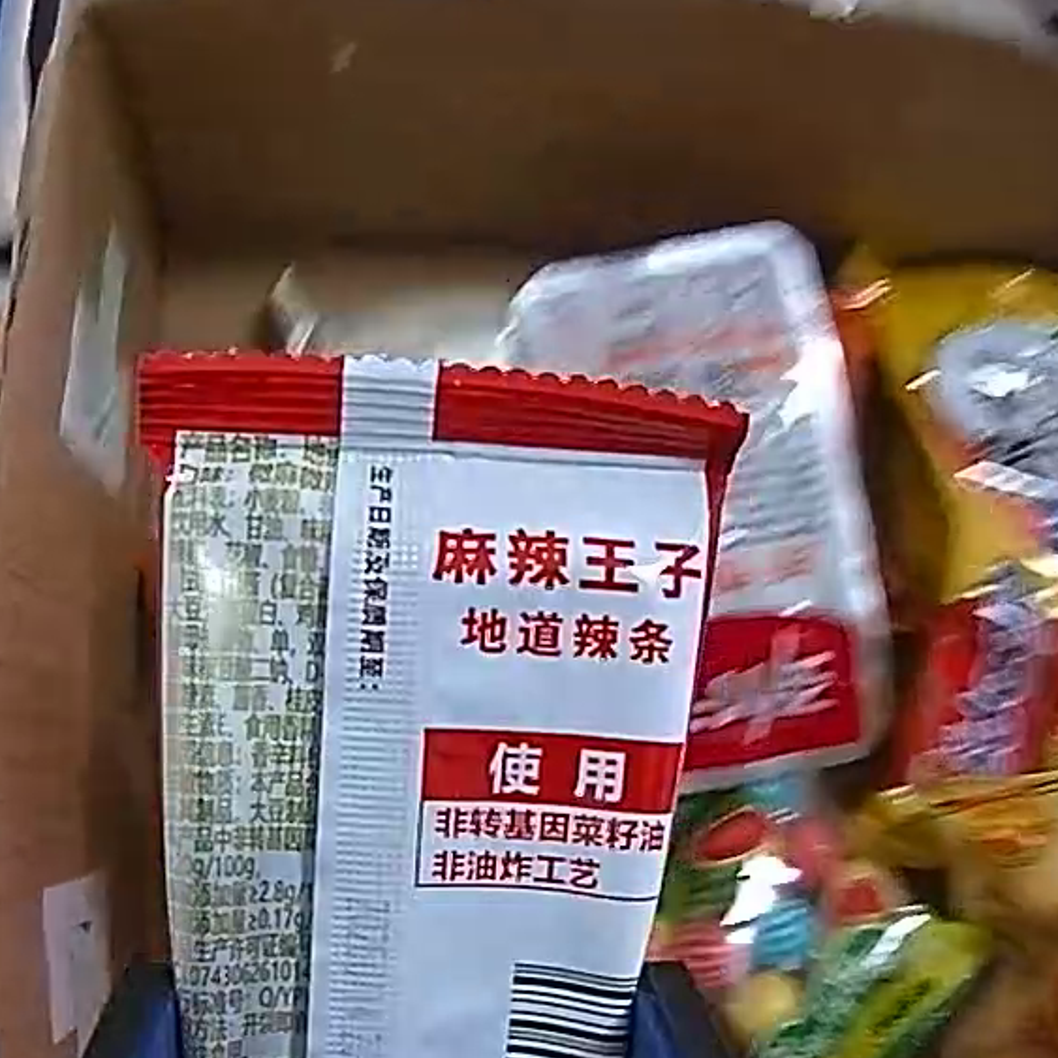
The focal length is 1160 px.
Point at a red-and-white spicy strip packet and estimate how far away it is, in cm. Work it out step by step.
Pixel: (420, 840)
Endpoints: (169, 907), (653, 920)
Size in the image = √((653 − 169)² + (920 − 907)²) = 484 px
Physical size ≈ 4.5 cm
Distance from the camera = focal length × physical size ÷ size in the image = 1160 × 4.5 ÷ 484 = 10.8 cm
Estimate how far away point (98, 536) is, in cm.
22.0
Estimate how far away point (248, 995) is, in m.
0.10
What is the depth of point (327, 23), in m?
0.18
